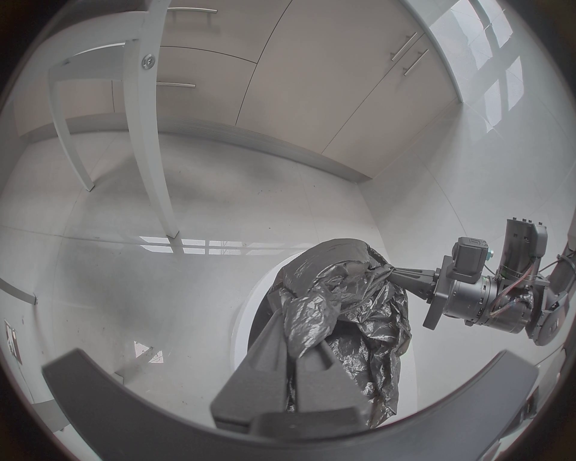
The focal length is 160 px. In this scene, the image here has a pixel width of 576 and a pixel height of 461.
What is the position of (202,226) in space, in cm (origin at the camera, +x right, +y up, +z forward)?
(-22.8, 1.1, 38.3)

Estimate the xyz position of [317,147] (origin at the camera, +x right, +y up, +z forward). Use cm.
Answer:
(12.7, 35.7, 61.2)

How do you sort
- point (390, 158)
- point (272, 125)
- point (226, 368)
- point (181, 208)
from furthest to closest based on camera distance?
point (390, 158) → point (272, 125) → point (181, 208) → point (226, 368)

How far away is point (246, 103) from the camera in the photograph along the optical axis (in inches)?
15.89

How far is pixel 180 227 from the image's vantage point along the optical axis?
35.3 cm

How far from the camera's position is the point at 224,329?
0.966 ft

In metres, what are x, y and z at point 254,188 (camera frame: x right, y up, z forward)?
(-0.118, 0.148, 0.529)

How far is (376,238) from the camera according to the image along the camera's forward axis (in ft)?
2.51

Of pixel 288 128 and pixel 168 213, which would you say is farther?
pixel 288 128

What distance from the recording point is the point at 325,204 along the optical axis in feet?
2.23

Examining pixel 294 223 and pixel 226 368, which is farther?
pixel 294 223

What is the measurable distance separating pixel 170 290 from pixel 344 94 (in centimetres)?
76.0

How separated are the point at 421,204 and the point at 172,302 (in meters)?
0.98

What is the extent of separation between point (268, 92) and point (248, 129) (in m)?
0.15

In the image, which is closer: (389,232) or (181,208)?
(181,208)

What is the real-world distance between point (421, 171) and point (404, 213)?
230mm

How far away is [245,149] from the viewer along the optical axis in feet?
2.00

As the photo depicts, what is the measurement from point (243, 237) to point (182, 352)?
31.6cm

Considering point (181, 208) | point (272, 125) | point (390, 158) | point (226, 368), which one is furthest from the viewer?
point (390, 158)

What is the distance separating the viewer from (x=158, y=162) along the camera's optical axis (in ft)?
0.53

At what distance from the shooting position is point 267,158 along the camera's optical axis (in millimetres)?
643

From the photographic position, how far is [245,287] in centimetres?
36.3

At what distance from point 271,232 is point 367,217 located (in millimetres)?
603
